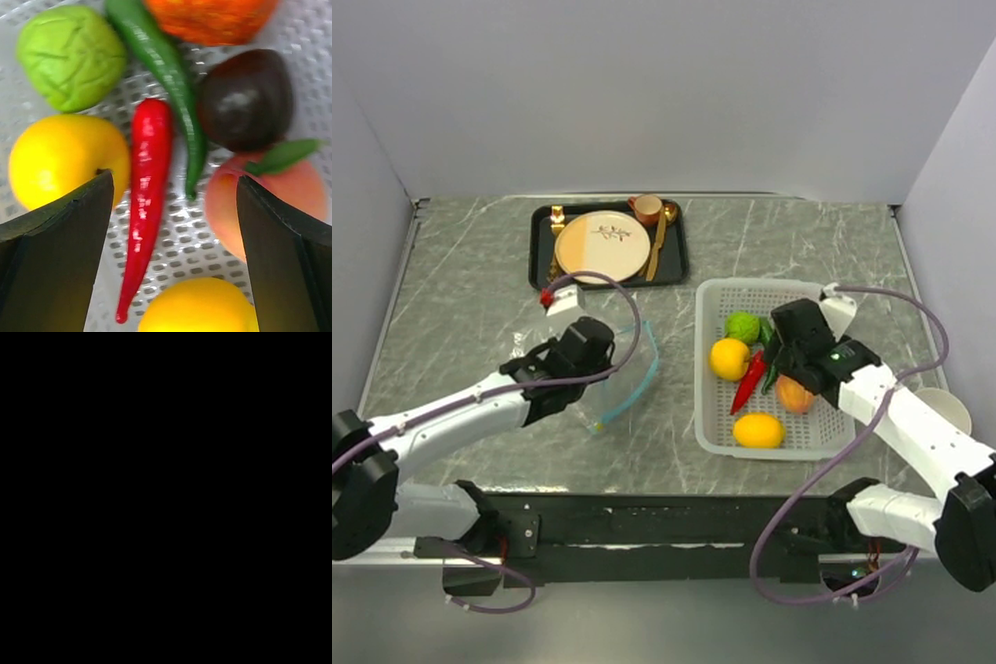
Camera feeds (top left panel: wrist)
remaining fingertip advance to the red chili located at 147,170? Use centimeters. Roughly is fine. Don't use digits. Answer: Four centimetres
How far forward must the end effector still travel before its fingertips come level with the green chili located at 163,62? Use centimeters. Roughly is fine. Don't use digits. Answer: Nine centimetres
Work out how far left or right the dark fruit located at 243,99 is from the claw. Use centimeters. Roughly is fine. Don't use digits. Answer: Four centimetres right
